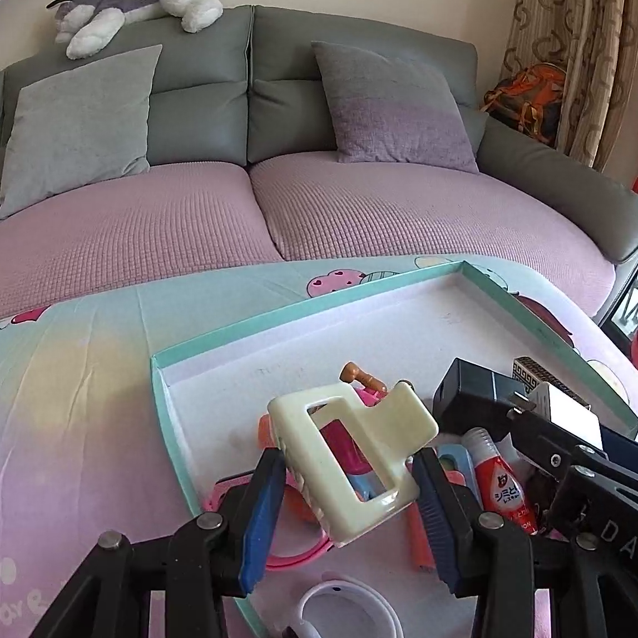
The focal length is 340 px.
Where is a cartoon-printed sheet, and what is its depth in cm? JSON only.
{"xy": [61, 409], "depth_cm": 18.1}
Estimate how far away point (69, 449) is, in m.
0.165
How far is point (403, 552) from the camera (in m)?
0.159
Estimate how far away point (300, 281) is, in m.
0.306
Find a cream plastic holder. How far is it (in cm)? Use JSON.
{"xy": [389, 432], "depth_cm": 11.4}
